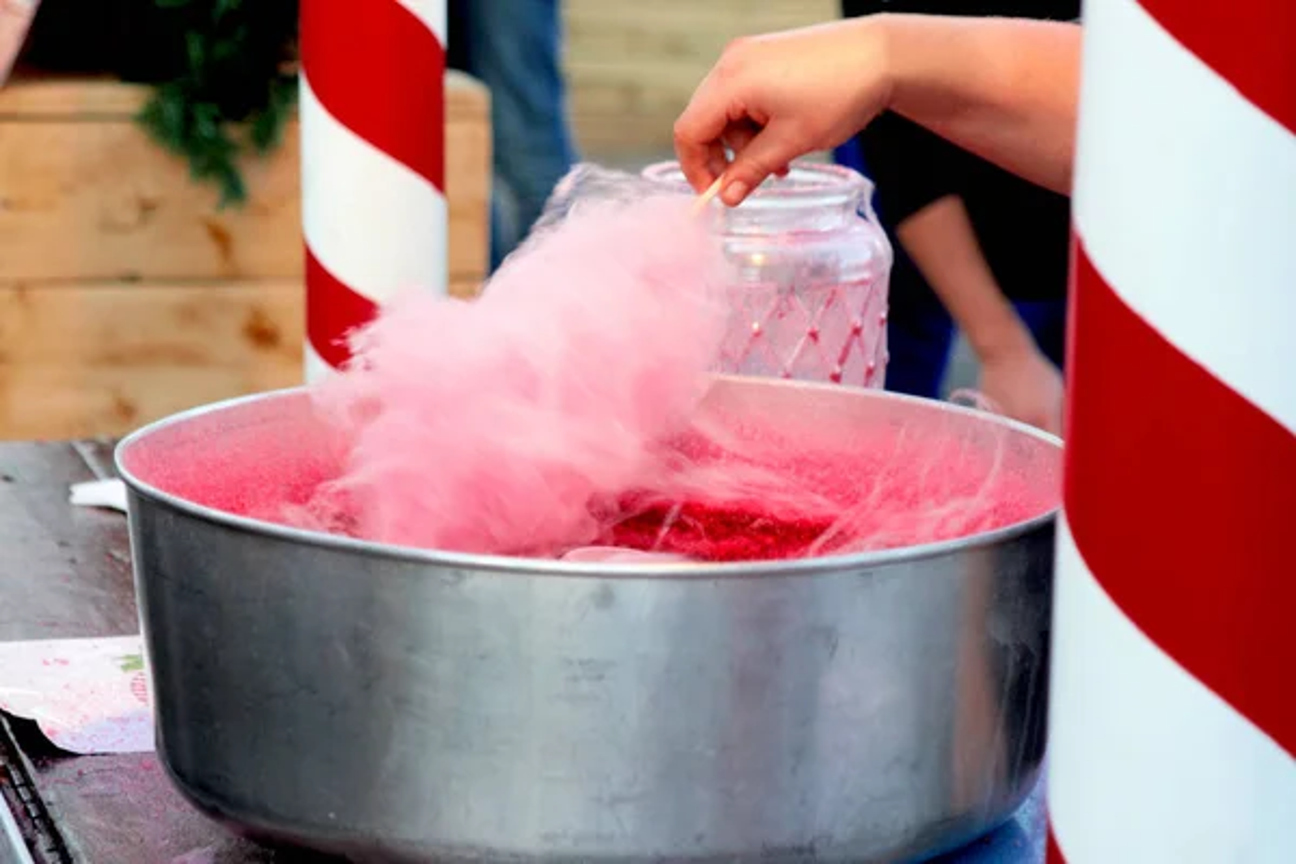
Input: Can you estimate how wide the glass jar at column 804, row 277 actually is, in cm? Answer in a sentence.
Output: The real width of the glass jar at column 804, row 277 is roughly 16.0 cm.
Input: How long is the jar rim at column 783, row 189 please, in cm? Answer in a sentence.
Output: Based on the photo, the length of the jar rim at column 783, row 189 is estimated at 16.8 cm.
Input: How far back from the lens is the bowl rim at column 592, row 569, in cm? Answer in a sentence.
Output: Looking through the camera, the bowl rim at column 592, row 569 is about 142.7 cm away.
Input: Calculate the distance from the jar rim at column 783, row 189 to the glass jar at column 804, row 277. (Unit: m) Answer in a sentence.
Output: The jar rim at column 783, row 189 and the glass jar at column 804, row 277 are 0.070 m apart.
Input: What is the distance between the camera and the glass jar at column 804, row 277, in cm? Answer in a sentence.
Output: The glass jar at column 804, row 277 sits 223.8 cm from the camera.
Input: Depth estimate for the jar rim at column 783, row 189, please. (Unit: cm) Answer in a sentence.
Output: The distance between the lens and the jar rim at column 783, row 189 is 221.6 cm.
